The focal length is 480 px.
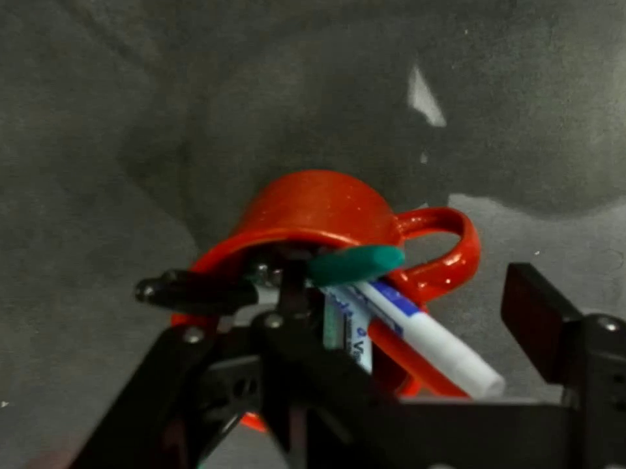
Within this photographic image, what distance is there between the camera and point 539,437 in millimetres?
85

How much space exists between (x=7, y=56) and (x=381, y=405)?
0.757ft

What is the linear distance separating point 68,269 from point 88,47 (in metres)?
0.120

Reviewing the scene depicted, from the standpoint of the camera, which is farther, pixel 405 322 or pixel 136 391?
pixel 405 322

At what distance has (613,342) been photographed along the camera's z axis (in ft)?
0.363

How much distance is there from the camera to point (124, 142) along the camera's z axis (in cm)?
23.0

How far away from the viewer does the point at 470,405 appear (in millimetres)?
93

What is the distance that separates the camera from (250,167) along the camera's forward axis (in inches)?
9.00

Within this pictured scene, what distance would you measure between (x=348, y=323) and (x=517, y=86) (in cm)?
12.5

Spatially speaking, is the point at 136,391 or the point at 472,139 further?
the point at 472,139

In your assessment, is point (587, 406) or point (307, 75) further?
point (307, 75)

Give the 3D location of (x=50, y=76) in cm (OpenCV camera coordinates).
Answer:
(-12.0, -7.2, 22.1)

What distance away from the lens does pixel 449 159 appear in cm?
21.7

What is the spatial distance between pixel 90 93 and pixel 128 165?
36 mm

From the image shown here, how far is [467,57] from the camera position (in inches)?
7.77

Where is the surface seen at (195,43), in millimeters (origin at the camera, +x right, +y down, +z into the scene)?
(-50, -83, 207)

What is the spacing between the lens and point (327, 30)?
19.9cm

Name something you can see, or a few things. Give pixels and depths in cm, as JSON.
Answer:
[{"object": "handle", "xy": [464, 254], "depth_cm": 16.8}, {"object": "mug", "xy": [321, 202], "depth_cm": 18.4}]
